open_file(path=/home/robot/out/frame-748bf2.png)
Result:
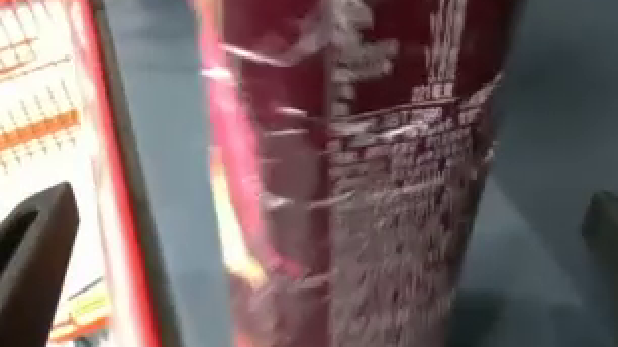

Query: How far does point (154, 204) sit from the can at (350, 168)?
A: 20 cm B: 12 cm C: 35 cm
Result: A
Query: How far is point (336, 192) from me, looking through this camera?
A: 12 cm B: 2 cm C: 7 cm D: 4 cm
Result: A
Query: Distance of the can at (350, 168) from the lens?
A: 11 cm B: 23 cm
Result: A
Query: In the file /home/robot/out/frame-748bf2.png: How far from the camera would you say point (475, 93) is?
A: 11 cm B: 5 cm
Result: A
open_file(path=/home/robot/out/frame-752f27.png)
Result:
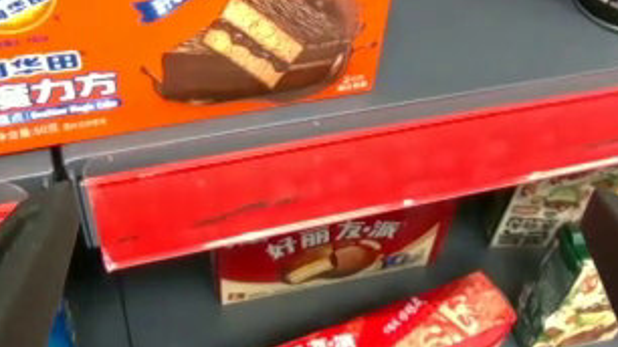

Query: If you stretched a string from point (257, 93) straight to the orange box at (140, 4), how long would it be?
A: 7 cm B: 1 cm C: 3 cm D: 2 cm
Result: A
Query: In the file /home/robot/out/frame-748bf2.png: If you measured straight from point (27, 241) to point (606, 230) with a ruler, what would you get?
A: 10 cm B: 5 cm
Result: A
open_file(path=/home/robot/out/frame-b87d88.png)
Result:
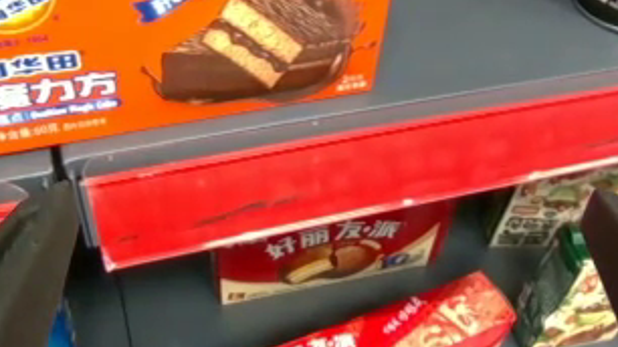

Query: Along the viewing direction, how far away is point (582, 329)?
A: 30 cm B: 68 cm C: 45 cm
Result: B
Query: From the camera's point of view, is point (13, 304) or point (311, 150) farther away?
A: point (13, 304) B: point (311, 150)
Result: B
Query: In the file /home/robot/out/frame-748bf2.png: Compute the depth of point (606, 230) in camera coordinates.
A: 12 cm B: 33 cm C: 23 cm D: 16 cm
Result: A
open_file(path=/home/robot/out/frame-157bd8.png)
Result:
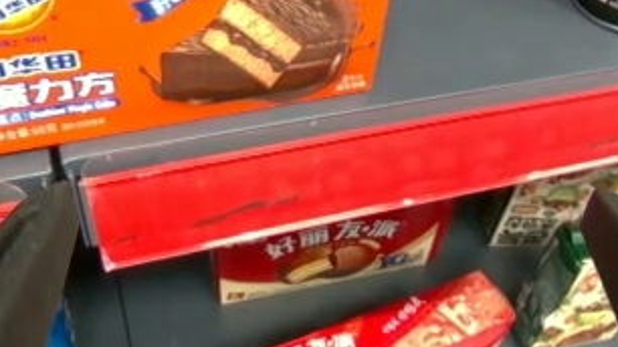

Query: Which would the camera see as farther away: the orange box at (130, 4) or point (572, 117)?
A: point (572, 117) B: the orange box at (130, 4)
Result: A
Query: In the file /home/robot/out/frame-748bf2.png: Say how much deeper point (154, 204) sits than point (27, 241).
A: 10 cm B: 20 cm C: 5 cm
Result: B
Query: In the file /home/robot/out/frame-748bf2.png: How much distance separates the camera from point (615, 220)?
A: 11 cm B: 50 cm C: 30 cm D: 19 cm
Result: A
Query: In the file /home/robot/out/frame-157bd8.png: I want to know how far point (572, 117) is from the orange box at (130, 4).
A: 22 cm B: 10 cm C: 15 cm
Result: A
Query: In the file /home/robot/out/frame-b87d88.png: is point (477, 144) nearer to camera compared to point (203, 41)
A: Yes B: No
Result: B
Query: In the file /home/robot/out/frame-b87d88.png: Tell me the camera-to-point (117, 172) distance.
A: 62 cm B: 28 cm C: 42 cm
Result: B
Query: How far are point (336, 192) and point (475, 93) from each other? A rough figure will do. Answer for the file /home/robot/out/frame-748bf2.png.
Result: 3 cm
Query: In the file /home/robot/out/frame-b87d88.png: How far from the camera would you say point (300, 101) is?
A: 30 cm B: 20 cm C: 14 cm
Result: A
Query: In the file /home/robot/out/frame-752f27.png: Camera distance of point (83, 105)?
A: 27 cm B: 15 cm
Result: A
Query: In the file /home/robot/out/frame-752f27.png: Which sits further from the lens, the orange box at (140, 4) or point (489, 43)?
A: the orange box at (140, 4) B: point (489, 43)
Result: B
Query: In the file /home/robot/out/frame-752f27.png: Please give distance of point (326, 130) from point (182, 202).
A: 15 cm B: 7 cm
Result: B
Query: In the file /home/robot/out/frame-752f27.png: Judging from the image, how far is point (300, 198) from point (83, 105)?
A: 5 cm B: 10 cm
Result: B
